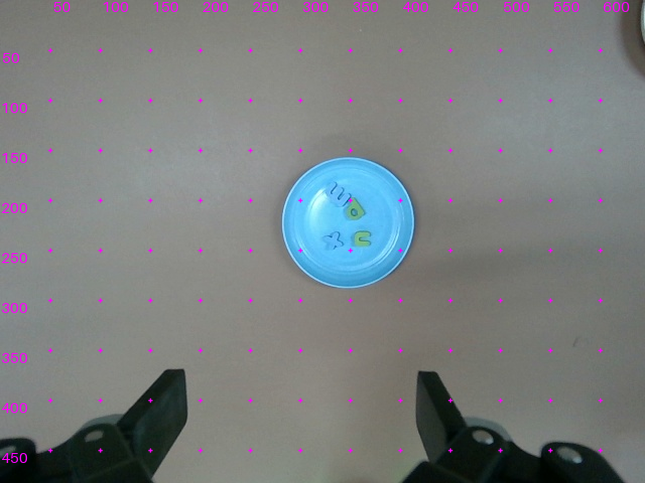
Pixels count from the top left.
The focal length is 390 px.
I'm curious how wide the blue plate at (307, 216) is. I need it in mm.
My estimate is 201 millimetres.
